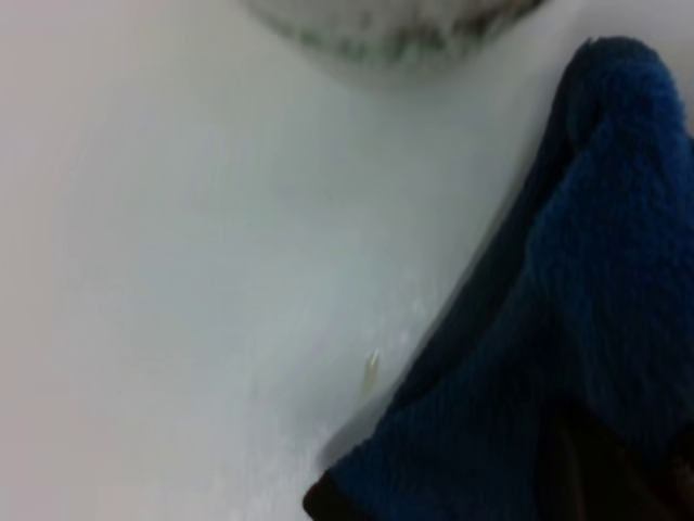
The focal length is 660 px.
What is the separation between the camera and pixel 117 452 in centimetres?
15.7

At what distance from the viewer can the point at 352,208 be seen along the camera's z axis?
0.494 feet

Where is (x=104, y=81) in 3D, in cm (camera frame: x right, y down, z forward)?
(-5.4, -4.2, 15.2)

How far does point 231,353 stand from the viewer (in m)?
0.154

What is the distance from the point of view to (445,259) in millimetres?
150

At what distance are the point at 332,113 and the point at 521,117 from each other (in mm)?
42

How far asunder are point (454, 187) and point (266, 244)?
4.5 cm

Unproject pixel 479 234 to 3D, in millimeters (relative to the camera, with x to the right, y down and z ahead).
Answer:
(31, -7, 149)

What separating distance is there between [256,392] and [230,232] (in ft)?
0.124

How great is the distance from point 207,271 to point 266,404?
0.034 m

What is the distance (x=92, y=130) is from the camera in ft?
0.501

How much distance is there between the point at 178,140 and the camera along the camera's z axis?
0.152m

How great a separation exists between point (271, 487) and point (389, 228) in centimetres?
6.7

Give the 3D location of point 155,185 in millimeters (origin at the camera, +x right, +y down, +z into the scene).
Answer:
(-43, -19, 153)

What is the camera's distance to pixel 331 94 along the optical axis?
0.490 feet

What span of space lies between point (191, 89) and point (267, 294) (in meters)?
0.050

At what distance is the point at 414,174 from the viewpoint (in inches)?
5.87

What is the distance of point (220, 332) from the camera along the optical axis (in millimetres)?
154
